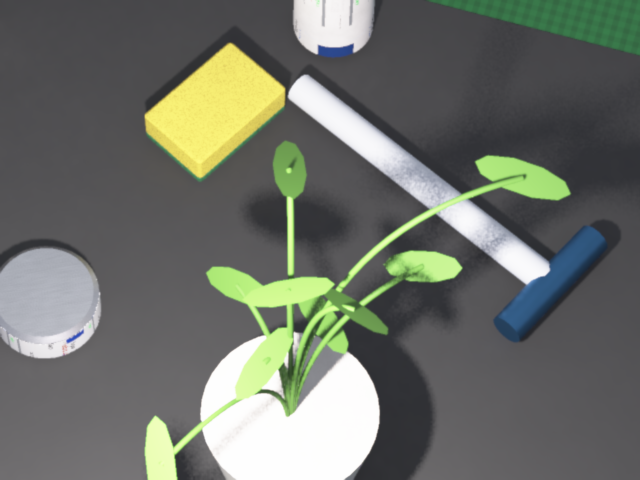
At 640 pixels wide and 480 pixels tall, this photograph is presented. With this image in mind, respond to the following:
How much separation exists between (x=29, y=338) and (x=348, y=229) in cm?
27.5

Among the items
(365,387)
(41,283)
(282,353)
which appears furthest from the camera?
(41,283)

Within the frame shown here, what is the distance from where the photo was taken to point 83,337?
2054 mm

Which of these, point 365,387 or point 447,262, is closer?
point 447,262

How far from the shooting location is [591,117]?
2.172m

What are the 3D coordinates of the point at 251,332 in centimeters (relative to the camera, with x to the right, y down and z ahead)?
(-5.4, 7.3, 207.6)

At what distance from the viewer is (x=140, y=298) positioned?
2.088m

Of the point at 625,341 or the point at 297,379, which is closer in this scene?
the point at 297,379

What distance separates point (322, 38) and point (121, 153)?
0.190 metres

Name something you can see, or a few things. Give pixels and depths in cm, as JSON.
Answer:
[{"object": "sponge", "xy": [215, 111], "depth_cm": 213.0}]

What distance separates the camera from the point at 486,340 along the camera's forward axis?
6.811 feet

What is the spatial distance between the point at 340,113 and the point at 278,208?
93 mm

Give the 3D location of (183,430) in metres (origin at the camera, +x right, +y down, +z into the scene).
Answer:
(-0.105, 0.147, 2.036)

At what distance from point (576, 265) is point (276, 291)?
41.4 cm

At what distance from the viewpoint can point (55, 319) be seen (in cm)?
203.9

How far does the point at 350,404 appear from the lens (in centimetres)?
192.1

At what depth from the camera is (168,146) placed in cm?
213.4

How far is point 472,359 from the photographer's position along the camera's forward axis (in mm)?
2068
